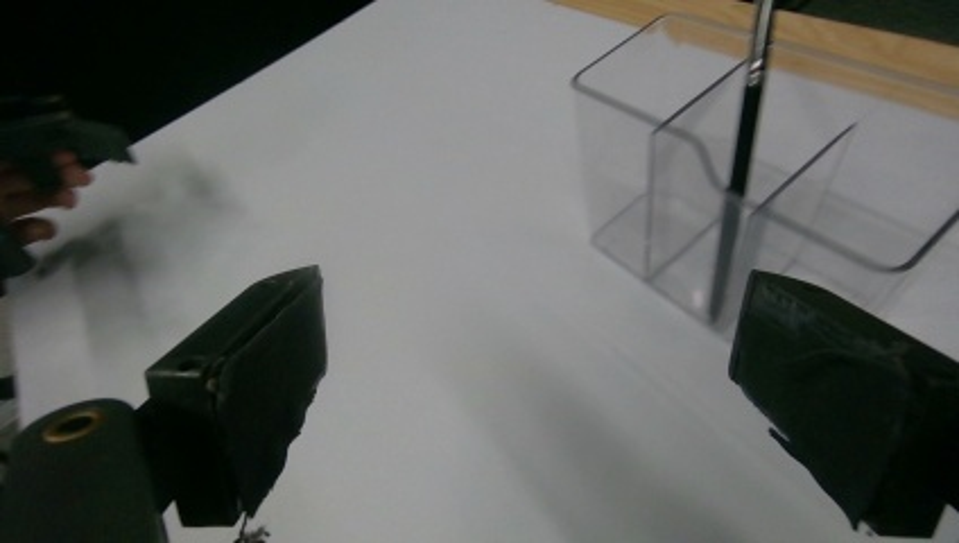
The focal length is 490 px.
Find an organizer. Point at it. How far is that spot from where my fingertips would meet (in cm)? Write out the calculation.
Where the fingertips would meet: at (517, 299), depth: about 11.2 cm
Organizer: at (890, 145), depth: about 18.5 cm
Forward = object depth - fingertip depth = 18.5 - 11.2 = 7.3 cm
Right of the fingertips: about 14.7 cm
Down from the fingertips: about -5.4 cm
Total distance = sqrt(forward^2 + right^2 + down^2) = sqrt(7.3^2 + 14.7^2 + (-5.4)^2) = 17.3 cm
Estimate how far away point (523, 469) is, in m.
0.210
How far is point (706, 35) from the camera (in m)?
0.207
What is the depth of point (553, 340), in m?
0.243
